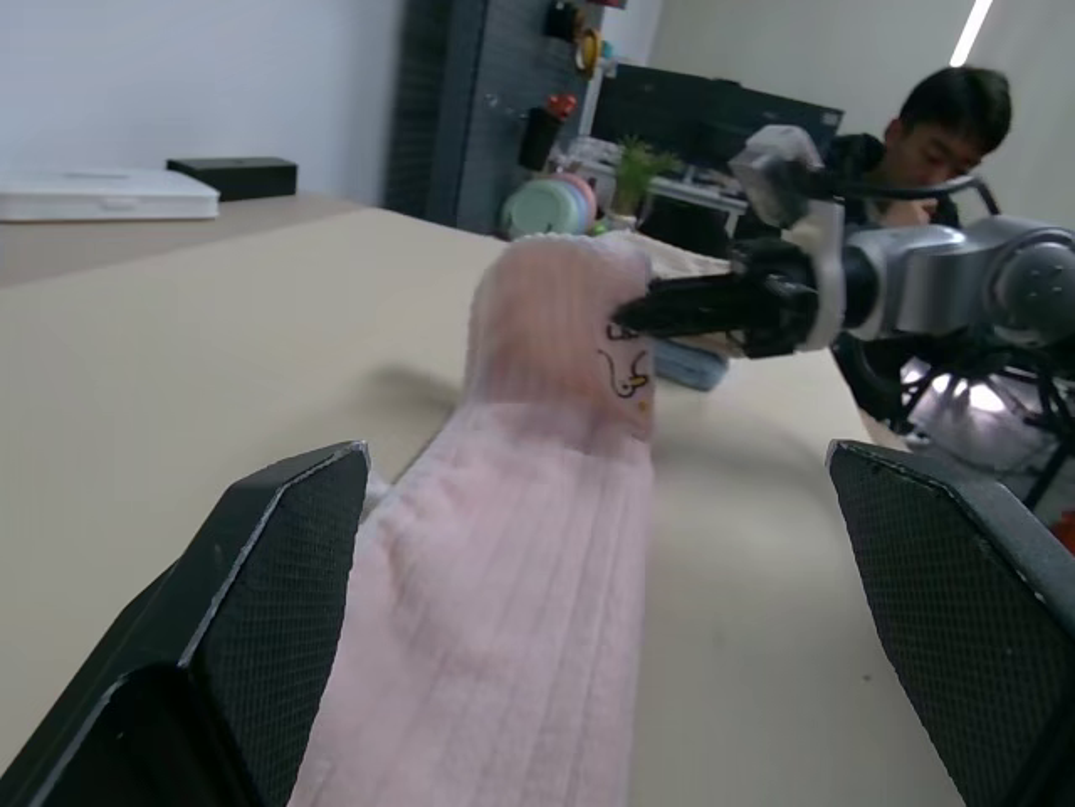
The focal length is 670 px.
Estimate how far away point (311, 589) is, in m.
0.08
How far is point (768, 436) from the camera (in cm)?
46.7
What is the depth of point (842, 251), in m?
0.36
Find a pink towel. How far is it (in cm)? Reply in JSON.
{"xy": [487, 668], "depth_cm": 22.0}
